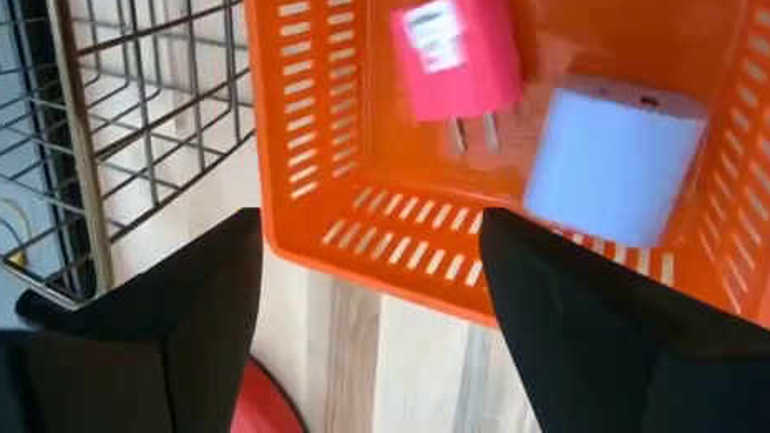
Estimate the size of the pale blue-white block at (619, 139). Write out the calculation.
Actual size ~ 4.8 cm
Endpoints: (591, 234), (635, 86)
Size in pixels = sqrt((635 - 591)**2 + (234 - 86)**2) = 154 px
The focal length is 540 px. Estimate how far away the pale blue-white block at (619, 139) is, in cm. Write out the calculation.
Depth = focal length * actual size / size in pixels = 540 * 4.8 / 154 = 16.8 cm
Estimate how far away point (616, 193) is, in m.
0.161
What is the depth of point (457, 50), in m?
0.164
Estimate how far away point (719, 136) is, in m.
0.163
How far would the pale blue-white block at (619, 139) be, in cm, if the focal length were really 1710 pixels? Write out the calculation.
Depth = focal length * actual size / size in pixels = 1710 * 4.8 / 154 = 53.3 cm
